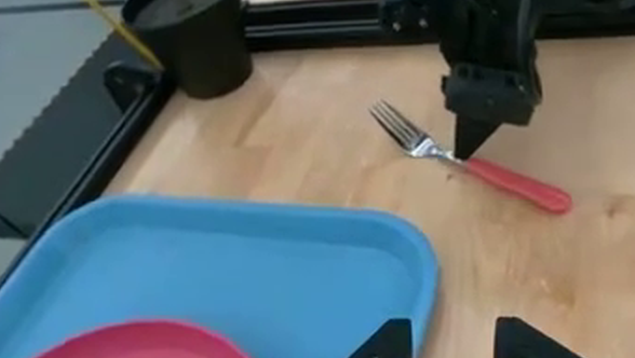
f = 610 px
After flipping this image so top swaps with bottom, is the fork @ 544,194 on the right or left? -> right
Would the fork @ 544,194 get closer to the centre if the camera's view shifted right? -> yes
